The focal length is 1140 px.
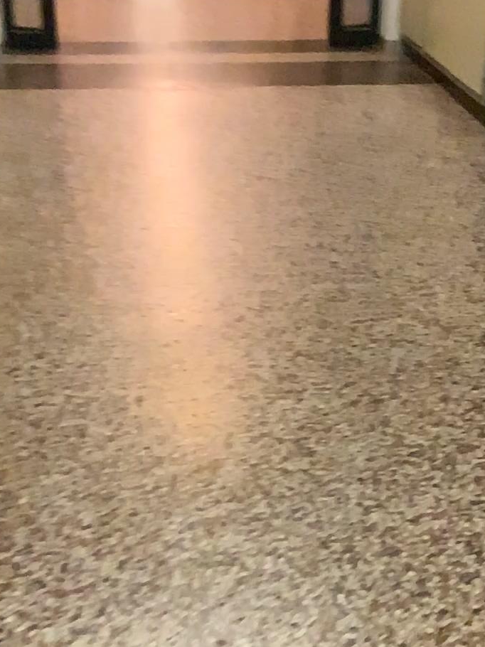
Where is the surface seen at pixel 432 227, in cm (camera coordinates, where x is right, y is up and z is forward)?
(71, 35, 427)

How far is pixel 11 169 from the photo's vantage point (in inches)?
193

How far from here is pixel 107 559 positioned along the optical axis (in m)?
2.31

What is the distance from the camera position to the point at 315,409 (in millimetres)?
2925

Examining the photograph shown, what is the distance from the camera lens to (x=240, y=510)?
248cm

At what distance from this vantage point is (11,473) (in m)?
2.63

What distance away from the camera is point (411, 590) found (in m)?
2.22

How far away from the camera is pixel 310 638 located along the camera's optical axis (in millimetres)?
2081

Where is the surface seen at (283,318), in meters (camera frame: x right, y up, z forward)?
(0.12, 0.01, 3.48)

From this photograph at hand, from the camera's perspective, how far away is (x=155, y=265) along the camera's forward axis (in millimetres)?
3894

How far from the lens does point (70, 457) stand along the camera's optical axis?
2694mm

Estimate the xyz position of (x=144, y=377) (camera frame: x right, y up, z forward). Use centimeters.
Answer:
(-27, -15, 310)
